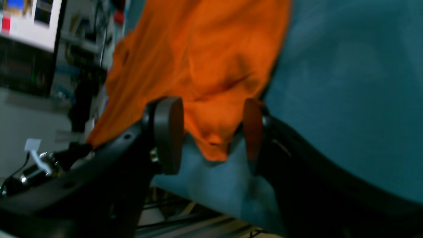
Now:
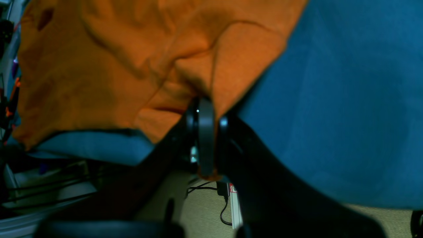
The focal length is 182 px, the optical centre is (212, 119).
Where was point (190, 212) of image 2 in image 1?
out of view
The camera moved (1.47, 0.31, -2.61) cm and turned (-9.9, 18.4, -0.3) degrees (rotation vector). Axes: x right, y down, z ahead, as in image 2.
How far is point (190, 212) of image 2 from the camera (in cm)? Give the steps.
Match in image 1: out of view, so can't triangulate
Estimated depth: about 106.3 cm
